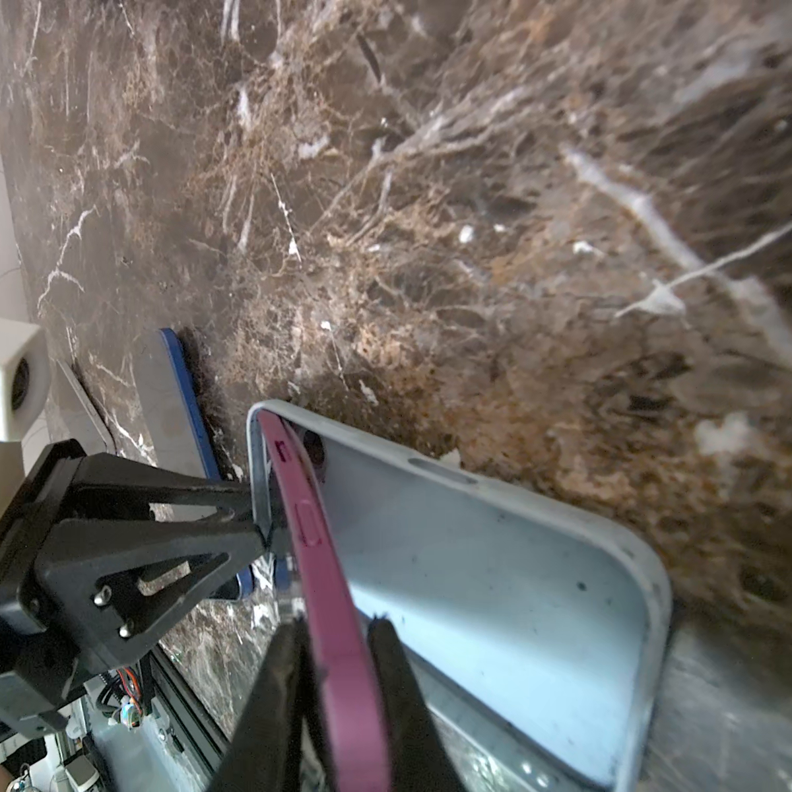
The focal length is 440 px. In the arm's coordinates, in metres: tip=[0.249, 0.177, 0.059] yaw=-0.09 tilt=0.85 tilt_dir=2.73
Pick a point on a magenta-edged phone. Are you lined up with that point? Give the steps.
Magenta-edged phone: pixel (341, 655)
Going straight down, the gripper lands at: (467, 547)
Gap right in the picture ≈ 0.016 m, after correcting for the viewing angle (in raw pixels, the point is left of the landing spot)
Gap up in the picture ≈ 0.019 m, after correcting for the viewing angle (in raw pixels, the point is below the landing spot)
Picture right, in the arm's axes = (cos(yaw), sin(yaw)) = (cos(-0.09), sin(-0.09)) = (0.996, -0.090)
Picture up, in the arm's axes = (-sin(yaw), cos(yaw)) = (0.090, 0.996)
Move = gap right · picture right + gap up · picture up = 0.016 · (0.996, -0.090) + 0.019 · (0.090, 0.996) = (0.018, 0.017) m
New position = tip + move = (0.249, 0.177) + (0.018, 0.017) = (0.267, 0.194) m
Distance to move = √(0.018² + 0.017²) = 0.025 m
Lined up (within 0.02 m)? 0.025 ≥ 0.02, so no
